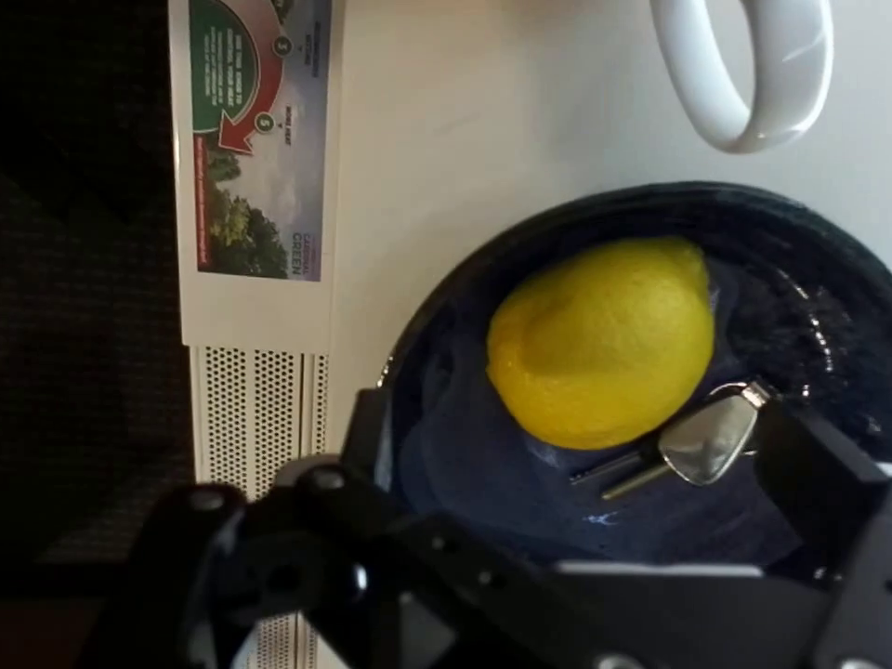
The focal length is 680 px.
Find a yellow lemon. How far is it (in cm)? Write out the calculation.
Position in the image: (604, 338)
Endpoints: (501, 399), (709, 294)
Size in the image = √((709 − 501)² + (399 − 294)²) = 233 px
True size ≈ 6.8 cm
Depth = focal length × true size / size in the image = 680 × 6.8 / 233 = 19.8 cm
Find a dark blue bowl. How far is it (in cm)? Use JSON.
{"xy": [846, 372], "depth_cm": 23.1}
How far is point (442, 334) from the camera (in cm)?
23.3
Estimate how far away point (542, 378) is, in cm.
19.5
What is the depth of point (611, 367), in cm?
18.8
